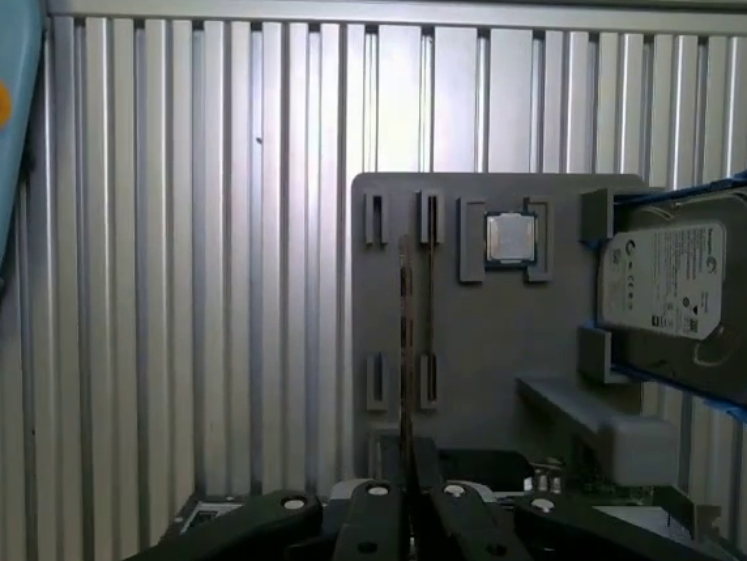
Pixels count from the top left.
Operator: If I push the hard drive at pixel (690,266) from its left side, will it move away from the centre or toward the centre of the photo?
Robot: Away from the centre
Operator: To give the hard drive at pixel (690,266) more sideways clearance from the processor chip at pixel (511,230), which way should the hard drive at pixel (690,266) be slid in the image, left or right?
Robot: Right
